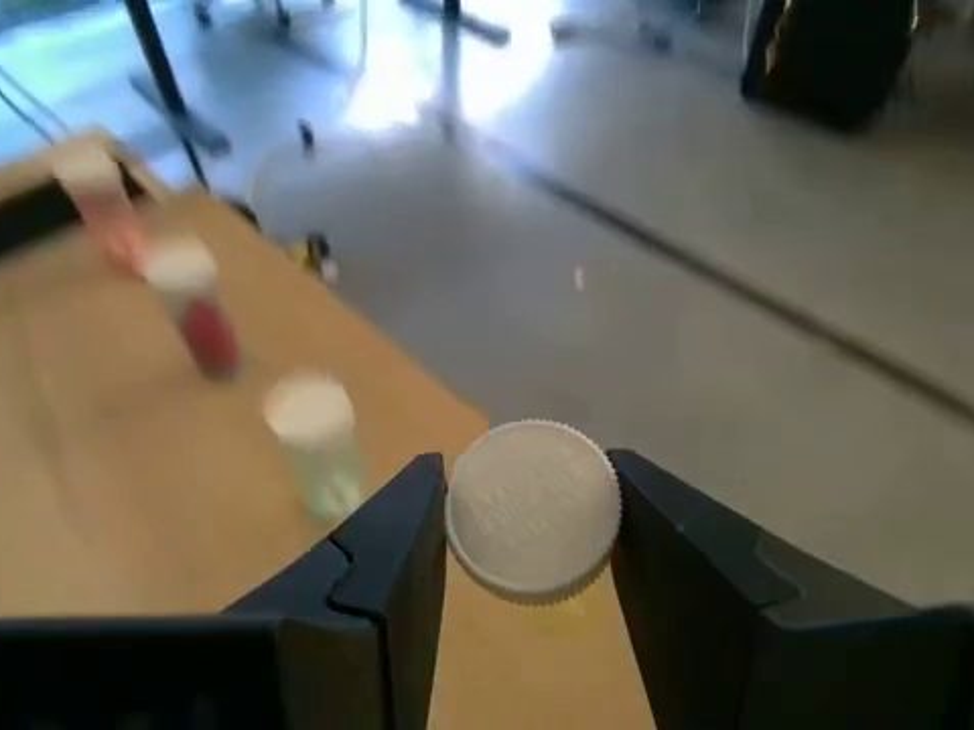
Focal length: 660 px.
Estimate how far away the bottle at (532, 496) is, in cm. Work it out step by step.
True span ≈ 2.7 cm
Opposite edges: (532, 420), (532, 603)
Span in pixels = 603 - 420 = 183 px
Depth = focal length * true span / span in pixels = 660 * 2.7 / 183 = 9.7 cm
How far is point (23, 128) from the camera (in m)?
2.394
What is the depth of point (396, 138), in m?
2.310
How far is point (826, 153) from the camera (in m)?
2.211
